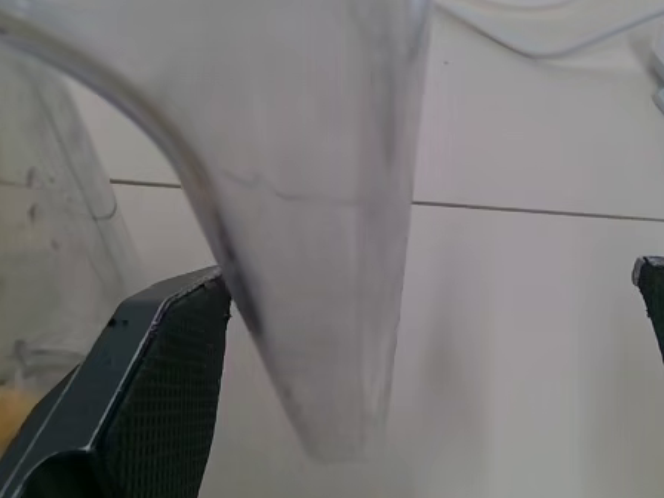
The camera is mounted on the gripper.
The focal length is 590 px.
Which one is closer up, the surface at (445, 228) or the surface at (186, 329)? The surface at (186, 329)
distance from camera to the surface at (154, 408)? Around 6.8 cm
Has the surface at (125, 378) got more than 10 cm of space between it and the camera? Write 1 for yes and 0 for no. 0
Checking: how far is the surface at (132, 356) from my camera right now? Around 6.7 cm
how far away is the surface at (175, 473) from the camera in this shot Around 7.3 cm
I want to know how far the surface at (132, 356) is from the surface at (445, 228). Around 17.9 cm
The surface at (129, 356) — depth? Around 6.7 cm
